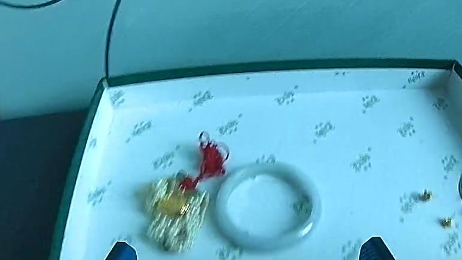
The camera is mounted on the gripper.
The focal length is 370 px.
Would a positive result for the width of the tray at [379, 134] minus the width of the gold charm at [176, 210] indicate a calculation mistake?
A) yes
B) no
Answer: B)
Would a sleeve tailored to the gold charm be too loose on the tray at [379, 134]?
A) yes
B) no
Answer: B)
